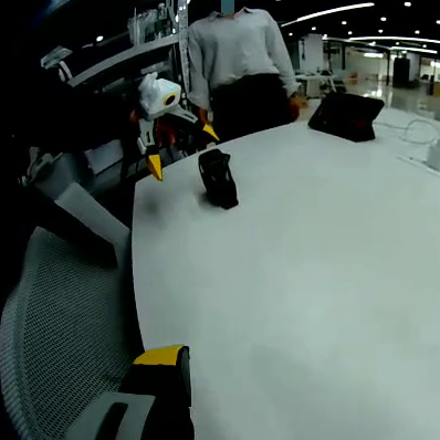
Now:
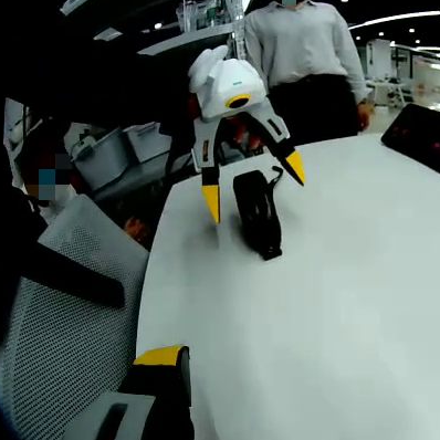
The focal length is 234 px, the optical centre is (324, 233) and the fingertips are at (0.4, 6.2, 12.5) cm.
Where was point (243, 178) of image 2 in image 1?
[207, 156]
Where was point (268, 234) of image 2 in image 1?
[226, 195]
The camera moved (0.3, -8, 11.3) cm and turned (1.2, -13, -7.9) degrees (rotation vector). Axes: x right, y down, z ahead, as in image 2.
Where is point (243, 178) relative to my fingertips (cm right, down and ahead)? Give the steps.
Same point in image 1: (207, 156)
Lens distortion: too large to triangulate
Depth by eye ~ 29.9 cm
Right of the camera ~ -11.0 cm
Down from the camera ~ -7.5 cm
Offset = (right, down, depth) - fingertips = (-11.0, -7.5, 29.9) - (0.4, 6.2, 12.5) = (-11.4, -13.7, 17.4) cm
Between the fingers? no
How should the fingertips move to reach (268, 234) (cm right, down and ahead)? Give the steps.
Same point in image 1: (226, 195)
Lens distortion: too large to triangulate
Depth by eye ~ 29.2 cm
Right of the camera ~ -7.2 cm
Down from the camera ~ 0.2 cm
Offset = (right, down, depth) - fingertips = (-7.2, 0.2, 29.2) - (0.4, 6.2, 12.5) = (-7.6, -6.0, 16.7) cm
Between the fingers? no
